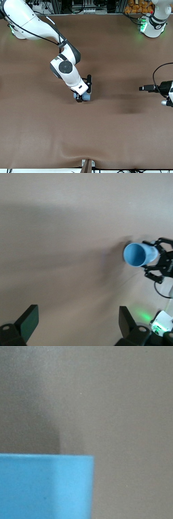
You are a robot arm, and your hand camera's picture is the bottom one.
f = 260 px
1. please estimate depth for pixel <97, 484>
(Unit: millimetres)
~189 mm.
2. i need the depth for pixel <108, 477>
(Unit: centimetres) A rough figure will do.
~19 cm.
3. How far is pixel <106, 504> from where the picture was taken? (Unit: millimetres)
~189 mm.
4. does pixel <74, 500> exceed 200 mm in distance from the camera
No.
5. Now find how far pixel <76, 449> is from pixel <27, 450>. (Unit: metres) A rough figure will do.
~0.04 m.
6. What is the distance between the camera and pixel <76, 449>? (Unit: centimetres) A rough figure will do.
~19 cm.
